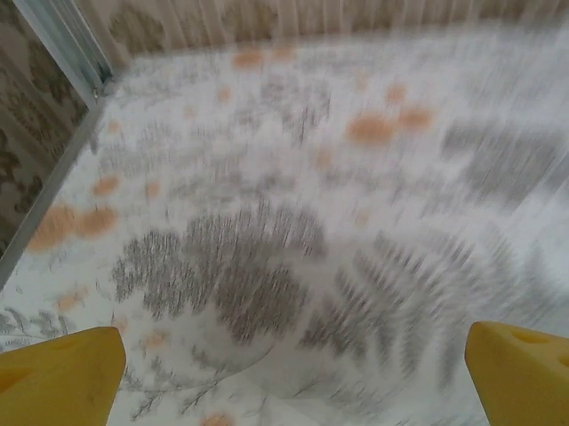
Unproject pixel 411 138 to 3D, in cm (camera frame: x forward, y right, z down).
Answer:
(29.8, 10.7, -6.5)

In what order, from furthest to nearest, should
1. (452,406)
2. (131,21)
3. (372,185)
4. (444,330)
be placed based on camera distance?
(131,21), (372,185), (444,330), (452,406)

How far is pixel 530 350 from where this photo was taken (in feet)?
0.236

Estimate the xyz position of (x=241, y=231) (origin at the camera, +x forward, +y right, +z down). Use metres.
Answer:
(0.261, -0.035, 0.013)

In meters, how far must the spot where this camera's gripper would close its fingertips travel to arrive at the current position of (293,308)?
0.131

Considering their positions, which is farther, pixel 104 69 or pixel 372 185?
pixel 104 69

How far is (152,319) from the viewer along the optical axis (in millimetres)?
227

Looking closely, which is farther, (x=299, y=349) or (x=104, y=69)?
(x=104, y=69)

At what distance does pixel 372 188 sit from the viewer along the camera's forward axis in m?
0.271

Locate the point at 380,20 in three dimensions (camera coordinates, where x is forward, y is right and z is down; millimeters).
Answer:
(394, 107, -222)

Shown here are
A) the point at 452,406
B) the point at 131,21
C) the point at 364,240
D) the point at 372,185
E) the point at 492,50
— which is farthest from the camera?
the point at 131,21

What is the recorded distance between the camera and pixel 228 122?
1.105 feet

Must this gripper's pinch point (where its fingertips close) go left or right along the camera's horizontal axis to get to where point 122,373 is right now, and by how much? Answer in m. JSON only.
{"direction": "left", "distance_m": 0.047}

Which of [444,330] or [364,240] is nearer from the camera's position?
[444,330]

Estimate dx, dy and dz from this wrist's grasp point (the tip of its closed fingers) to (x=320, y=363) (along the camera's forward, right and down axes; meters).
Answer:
(0.107, 0.017, 0.053)

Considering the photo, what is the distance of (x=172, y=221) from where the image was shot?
27.3cm

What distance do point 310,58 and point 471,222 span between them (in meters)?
0.252

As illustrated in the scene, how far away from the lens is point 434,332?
0.204 meters

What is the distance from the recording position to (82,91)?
434mm

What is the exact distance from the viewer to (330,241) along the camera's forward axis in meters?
0.247

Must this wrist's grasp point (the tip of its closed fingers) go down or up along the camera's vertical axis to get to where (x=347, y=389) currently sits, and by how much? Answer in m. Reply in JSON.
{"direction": "down", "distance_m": 0.064}

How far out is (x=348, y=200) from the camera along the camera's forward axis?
0.266 metres

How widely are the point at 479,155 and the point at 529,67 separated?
0.455 ft

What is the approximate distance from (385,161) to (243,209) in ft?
0.403

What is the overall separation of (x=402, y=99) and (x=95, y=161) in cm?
29.7

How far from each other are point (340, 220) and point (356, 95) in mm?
149

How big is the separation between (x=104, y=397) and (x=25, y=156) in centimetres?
38.4
